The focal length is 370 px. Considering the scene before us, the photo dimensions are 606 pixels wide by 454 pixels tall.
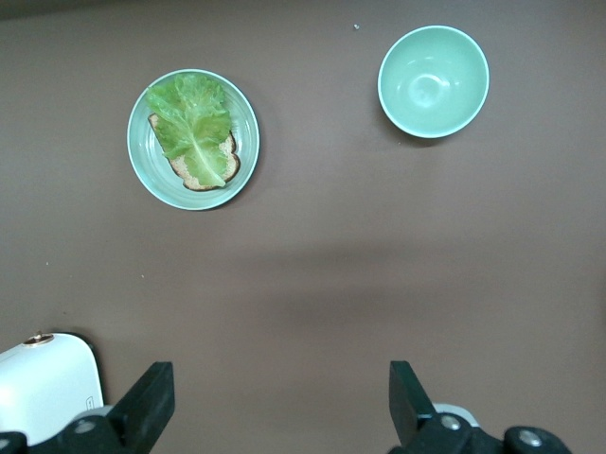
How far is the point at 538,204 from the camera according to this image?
507 millimetres

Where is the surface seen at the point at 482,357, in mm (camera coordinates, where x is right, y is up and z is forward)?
(262, -187, 541)

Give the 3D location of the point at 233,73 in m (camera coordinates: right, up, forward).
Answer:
(-0.107, 0.233, 0.538)

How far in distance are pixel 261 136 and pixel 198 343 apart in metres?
0.346

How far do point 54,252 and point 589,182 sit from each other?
82.2 centimetres

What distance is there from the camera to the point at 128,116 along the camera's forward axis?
565mm

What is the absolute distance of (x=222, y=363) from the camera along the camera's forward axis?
59.5 centimetres

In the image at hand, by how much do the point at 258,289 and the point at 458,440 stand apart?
491 mm

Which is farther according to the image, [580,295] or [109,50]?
[109,50]

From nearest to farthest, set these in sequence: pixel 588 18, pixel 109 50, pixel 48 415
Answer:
pixel 588 18
pixel 48 415
pixel 109 50

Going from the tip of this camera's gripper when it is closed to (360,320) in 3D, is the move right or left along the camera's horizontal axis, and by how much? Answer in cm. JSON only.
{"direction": "right", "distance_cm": 9.3}

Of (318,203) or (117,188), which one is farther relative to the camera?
(117,188)

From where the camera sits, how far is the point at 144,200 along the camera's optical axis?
1.896ft

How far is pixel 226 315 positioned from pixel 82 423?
491 mm

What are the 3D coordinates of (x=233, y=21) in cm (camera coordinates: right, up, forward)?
(-10.6, 30.5, 52.9)

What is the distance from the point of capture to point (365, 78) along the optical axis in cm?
51.6

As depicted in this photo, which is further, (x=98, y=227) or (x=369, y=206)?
(x=98, y=227)

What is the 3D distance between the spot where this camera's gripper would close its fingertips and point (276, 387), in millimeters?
465

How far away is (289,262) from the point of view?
0.560 metres

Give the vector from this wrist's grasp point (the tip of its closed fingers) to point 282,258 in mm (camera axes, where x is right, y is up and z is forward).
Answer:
(-25, 20, 397)

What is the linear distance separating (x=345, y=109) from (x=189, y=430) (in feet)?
1.904

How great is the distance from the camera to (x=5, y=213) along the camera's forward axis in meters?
0.611

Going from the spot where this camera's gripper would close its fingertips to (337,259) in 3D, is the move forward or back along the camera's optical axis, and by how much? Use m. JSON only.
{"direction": "forward", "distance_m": 0.386}

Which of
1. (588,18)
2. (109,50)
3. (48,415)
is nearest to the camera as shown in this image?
(588,18)

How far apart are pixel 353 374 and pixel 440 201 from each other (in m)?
0.293

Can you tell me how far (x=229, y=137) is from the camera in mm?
535

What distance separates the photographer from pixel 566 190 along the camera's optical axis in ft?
1.641
